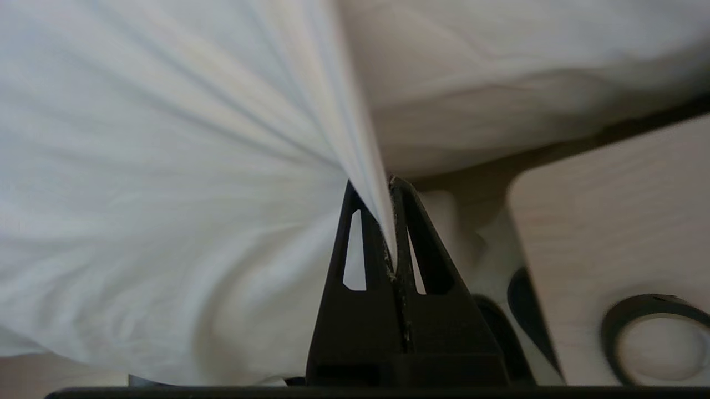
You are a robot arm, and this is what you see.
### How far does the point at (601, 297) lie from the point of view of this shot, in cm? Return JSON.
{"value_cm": 23.4}

